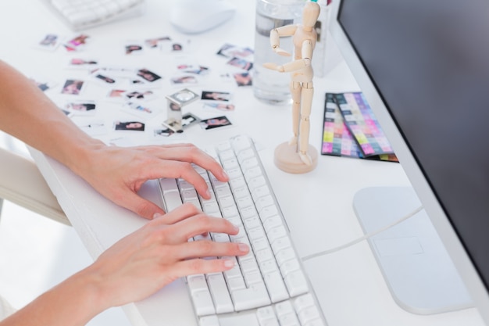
<question>How far does the camera sit from the keyboard key at column 219, row 293? A rough figure will do.</question>
<answer>909 mm</answer>
<question>Tell me how far into the scene the surface at column 326, row 234 sits, measured from the camera. A rough figure will do.</question>
<answer>1038 mm</answer>
<question>depth of the surface at column 206, row 277
A rough figure will do.</question>
<answer>925 mm</answer>
<question>the surface at column 428, row 113 further than 700 mm from cam</question>
<answer>yes</answer>
<question>Please tell me the depth of the surface at column 375, row 46 as seen from the camera. A rough figure will do.</question>
<answer>1050 mm</answer>
